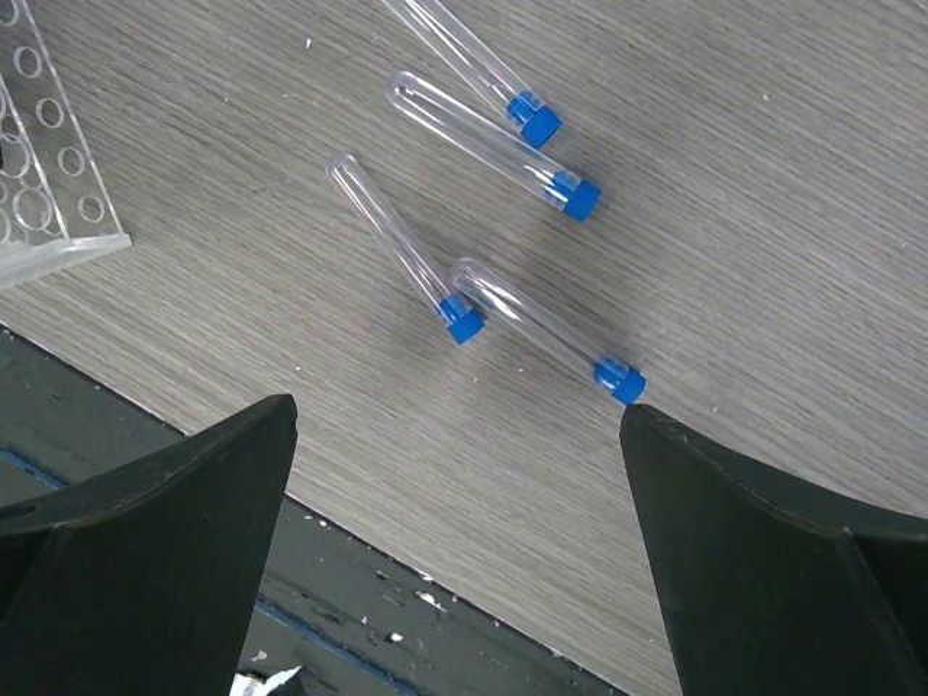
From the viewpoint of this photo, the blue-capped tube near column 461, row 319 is 21.1cm away.
